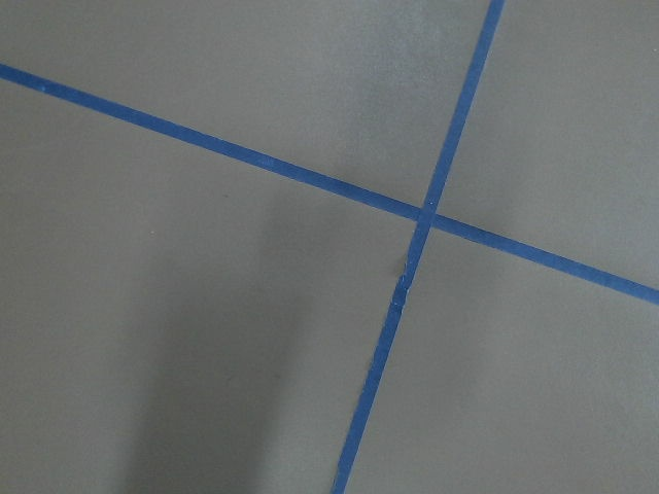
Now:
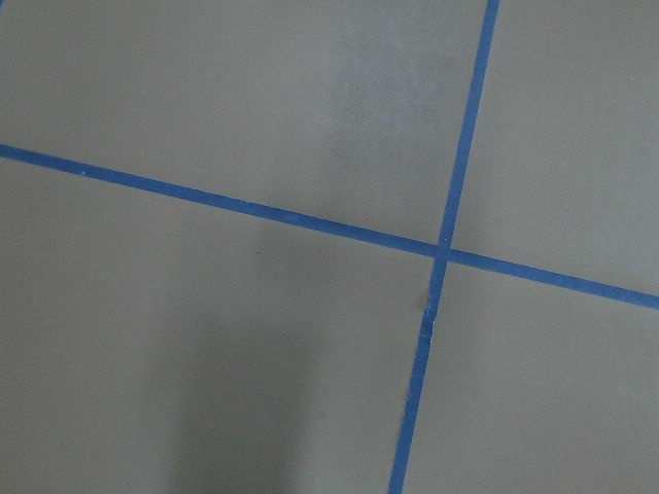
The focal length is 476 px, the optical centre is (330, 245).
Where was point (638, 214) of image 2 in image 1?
[643, 198]
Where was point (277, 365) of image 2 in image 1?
[234, 319]
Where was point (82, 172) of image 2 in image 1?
[42, 88]
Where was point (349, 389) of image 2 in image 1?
[309, 352]
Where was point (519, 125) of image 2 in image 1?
[526, 87]
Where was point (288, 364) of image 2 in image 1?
[246, 319]
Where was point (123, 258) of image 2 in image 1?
[78, 187]
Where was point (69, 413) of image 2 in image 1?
[5, 346]
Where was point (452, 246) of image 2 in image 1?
[438, 211]
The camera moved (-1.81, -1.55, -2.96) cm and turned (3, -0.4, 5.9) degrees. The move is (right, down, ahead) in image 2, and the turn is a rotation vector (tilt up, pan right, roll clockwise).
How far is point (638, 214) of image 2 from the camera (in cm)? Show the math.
Match in image 1: (643, 198)
Lens distortion: small
Corrected for the turn = (643, 198) rotated by (-3, 0.4, -5.9) degrees = (641, 191)
Disparity in y = 191 − 214 = -23 px
Pixels from centre = 191 − 245 = -54 px
Depth = (focal length × move down − pixels from centre × move ahead) / disparity = (476 × (-1.55) − (-54) × (-2.96)) / (-23) = (-737.8 − 159.84) / (-23) = -897.64 / (-23) = 39.0 cm
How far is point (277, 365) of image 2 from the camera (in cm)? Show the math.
Match in image 1: (234, 319)
Lens distortion: small
Corrected for the turn = (234, 319) rotated by (-3, 0.4, -5.9) degrees = (246, 354)
Disparity in x = 246 − 277 = -31 px
Pixels from centre = 246 − 330 = -84 px
Depth = (focal length × move right − pixels from centre × move ahead) / disparity = (476 × (-1.81) − (-84) × (-2.96)) / (-31) = (-861.56 − 248.64) / (-31) = -1110.2 / (-31) = 35.8 cm
